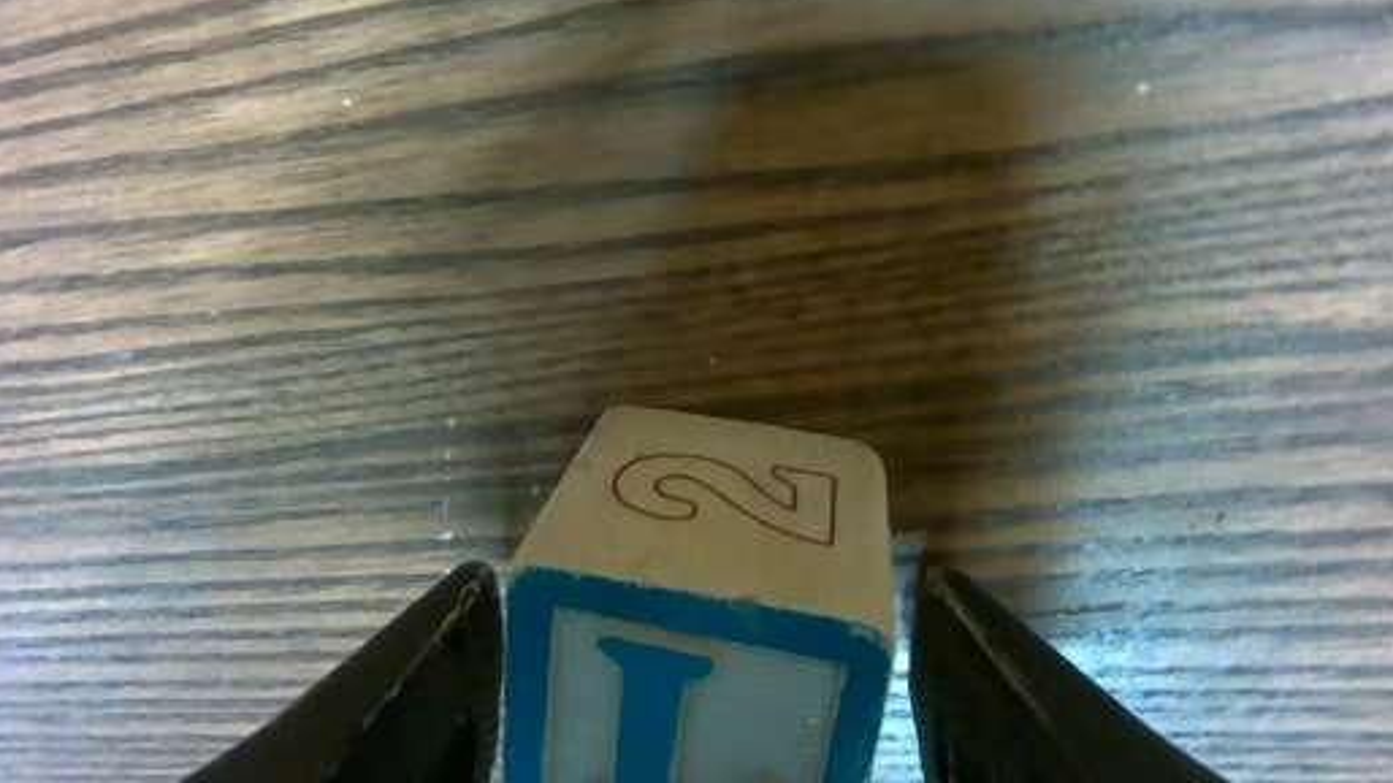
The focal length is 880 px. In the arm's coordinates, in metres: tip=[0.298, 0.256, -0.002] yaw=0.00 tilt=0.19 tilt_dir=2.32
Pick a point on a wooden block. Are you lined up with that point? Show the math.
Wooden block: pixel (705, 518)
Spot straight below the gripper: (700, 613)
Offset right in the picture ≈ 0.002 m
Offset up in the picture ≈ 0.019 m
Picture right, in the arm's axes = (cos(yaw), sin(yaw)) = (cos(0.00), sin(0.00)) = (1.000, 0.000)
Picture up, in the arm's axes = (-sin(yaw), cos(yaw)) = (0.000, 1.000)
Move = offset right * picture right + offset up * picture up = 0.002 * (1.000, 0.000) + 0.019 * (0.000, 1.000) = (0.002, 0.019) m
New position = tip + move = (0.298, 0.256) + (0.002, 0.019) = (0.300, 0.275) m
Distance to move = sqrt(0.002^2 + 0.019^2) = 0.019 m
Lined up (within 0.02 m)? 0.019 < 0.02, so yes
